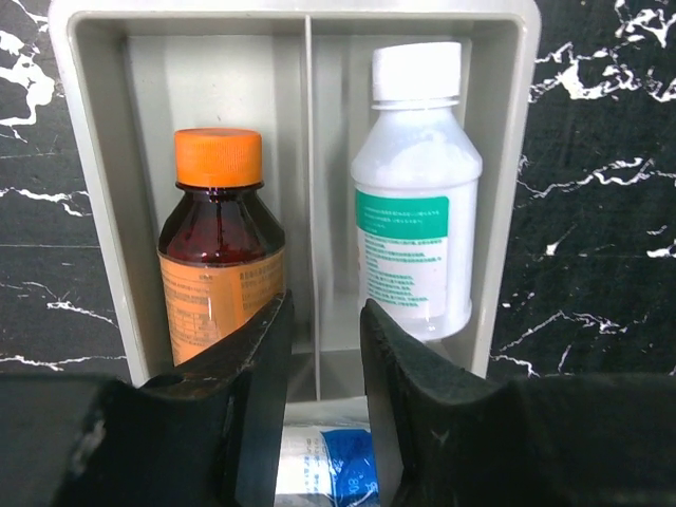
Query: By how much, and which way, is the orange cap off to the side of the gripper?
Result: About 1.4 inches to the left.
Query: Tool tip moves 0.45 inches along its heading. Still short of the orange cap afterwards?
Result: yes
